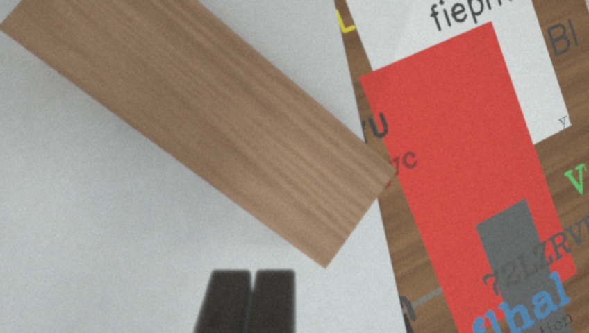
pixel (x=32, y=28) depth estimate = 0.120m
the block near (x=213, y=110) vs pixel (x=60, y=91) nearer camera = the block near (x=213, y=110)
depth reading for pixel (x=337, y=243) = 0.146m
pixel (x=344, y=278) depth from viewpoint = 0.187m
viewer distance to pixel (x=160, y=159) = 0.166m
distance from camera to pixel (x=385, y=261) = 0.191m
